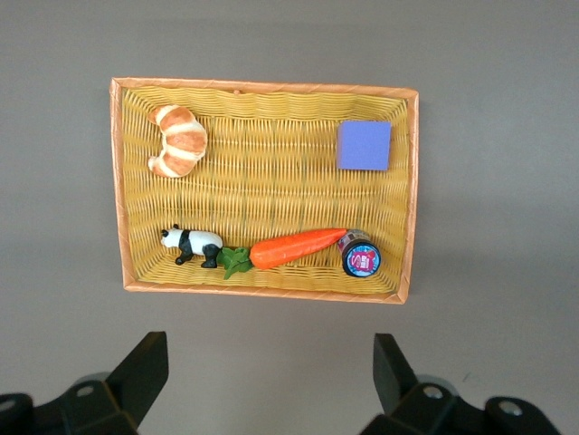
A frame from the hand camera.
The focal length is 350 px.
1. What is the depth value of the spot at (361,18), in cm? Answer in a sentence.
It's 48.5 centimeters away.
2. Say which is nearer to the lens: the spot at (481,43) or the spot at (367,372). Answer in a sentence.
That would be the spot at (481,43).
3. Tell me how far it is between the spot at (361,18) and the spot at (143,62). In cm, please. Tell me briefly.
Just about 31.4 centimeters.
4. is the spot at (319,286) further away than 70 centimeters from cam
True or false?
False
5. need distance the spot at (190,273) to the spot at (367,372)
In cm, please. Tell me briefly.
About 32.3 centimeters.
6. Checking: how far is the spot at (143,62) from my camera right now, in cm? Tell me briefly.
Depth: 49.8 centimeters.
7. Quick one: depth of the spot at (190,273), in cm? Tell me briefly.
Close to 50.8 centimeters.
